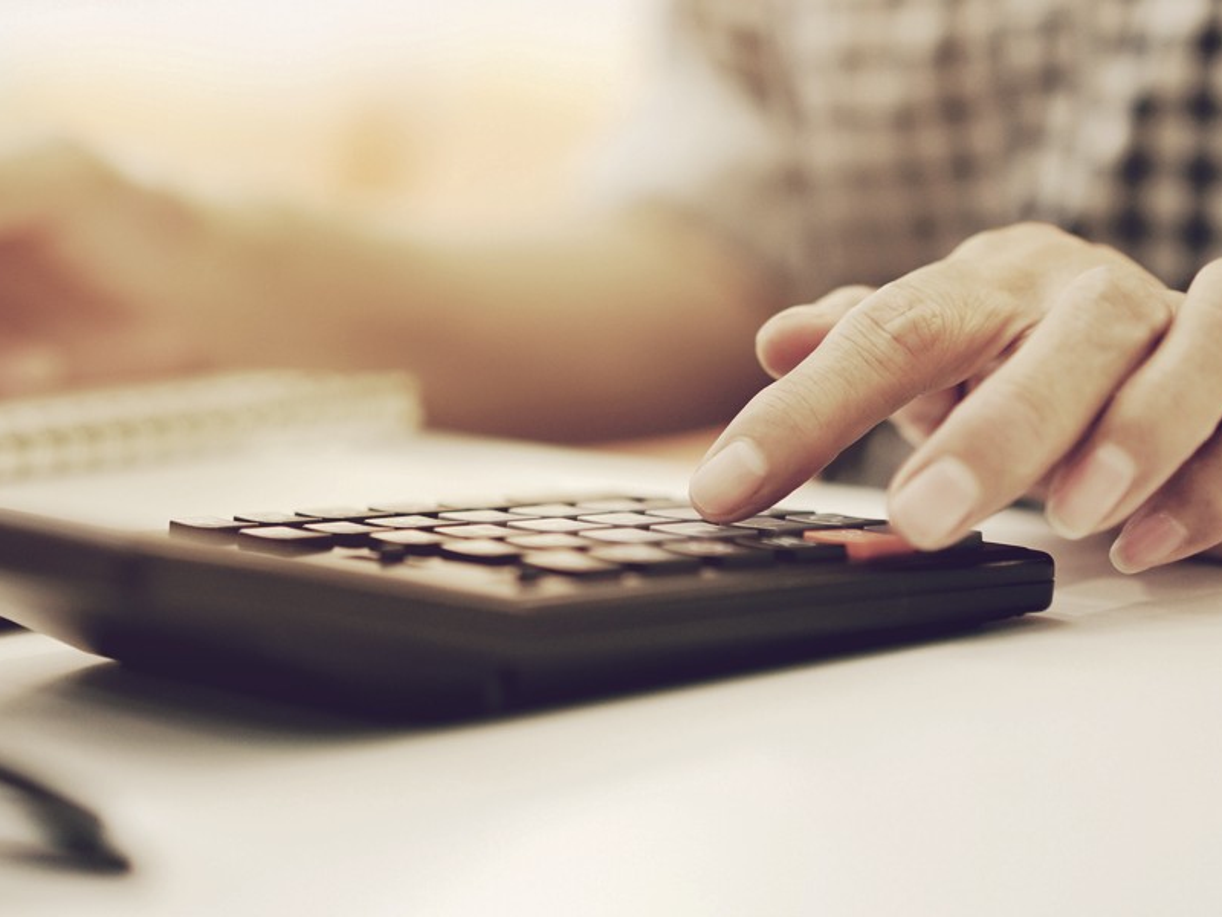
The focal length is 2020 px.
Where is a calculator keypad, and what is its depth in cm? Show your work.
Position in the image: (561, 535)
Opposite edges: (170, 531), (975, 541)
Apparent size = √((975 - 170)² + (541 - 531)²) = 805 px
Real size ≈ 10.8 cm
Depth = focal length × real size / apparent size = 2020 × 10.8 / 805 = 27.1 cm
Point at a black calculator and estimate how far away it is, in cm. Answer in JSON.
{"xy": [434, 593], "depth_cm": 22.8}
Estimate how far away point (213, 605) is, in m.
0.223
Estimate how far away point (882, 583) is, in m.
0.266
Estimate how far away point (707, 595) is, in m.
0.250
